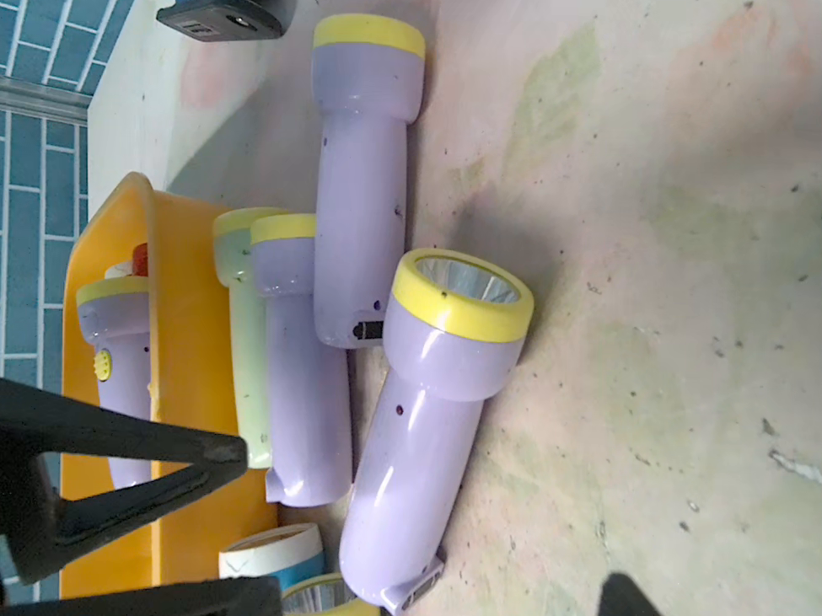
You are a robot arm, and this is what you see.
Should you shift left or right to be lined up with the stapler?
Left.
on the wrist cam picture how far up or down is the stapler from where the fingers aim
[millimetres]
Up: 71 millimeters.
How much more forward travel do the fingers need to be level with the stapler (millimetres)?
294 millimeters.
